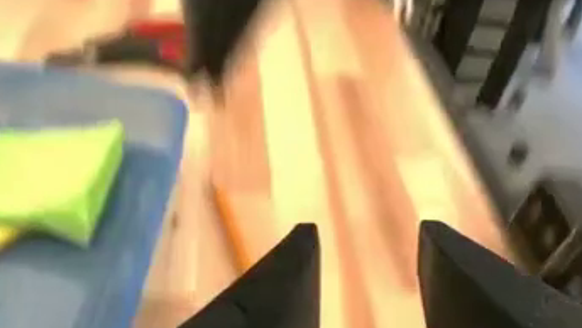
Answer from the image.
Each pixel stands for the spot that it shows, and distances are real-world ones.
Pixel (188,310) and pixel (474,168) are 217 mm apart.
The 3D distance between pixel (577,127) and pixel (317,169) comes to 1983 mm.
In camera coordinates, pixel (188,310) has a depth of 260 mm.
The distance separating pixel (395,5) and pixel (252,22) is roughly 410 mm.
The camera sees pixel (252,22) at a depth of 179 mm.
